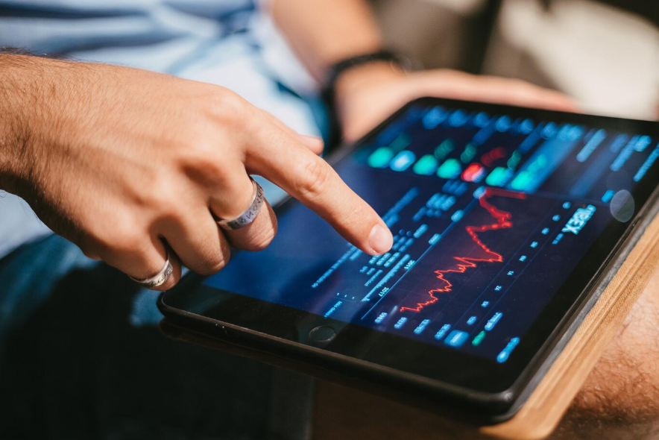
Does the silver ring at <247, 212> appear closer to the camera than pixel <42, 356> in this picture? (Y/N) Y.
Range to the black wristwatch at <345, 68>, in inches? 19.8 inches.
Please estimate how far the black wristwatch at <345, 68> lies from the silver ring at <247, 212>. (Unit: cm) 22.7 centimetres.
